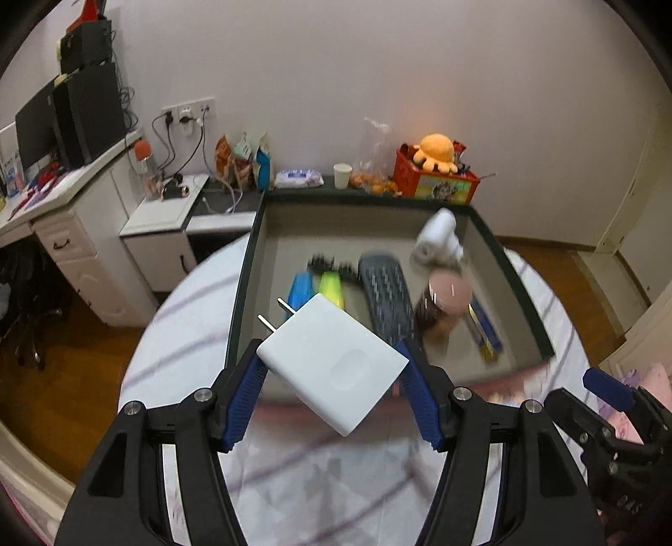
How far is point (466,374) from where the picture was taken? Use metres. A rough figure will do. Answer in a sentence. The depth of point (466,374) is 0.21 m.
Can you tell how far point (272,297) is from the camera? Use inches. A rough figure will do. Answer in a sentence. Point (272,297) lies at roughly 10 in from the camera.
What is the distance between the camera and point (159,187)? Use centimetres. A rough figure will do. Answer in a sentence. The distance from the camera to point (159,187) is 85 cm.
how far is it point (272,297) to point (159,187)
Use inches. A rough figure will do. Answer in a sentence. The 3D distance between point (272,297) and point (159,187) comes to 38 in.
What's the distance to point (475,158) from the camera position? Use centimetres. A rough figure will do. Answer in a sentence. The camera is separated from point (475,158) by 106 cm.
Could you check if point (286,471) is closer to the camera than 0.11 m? no
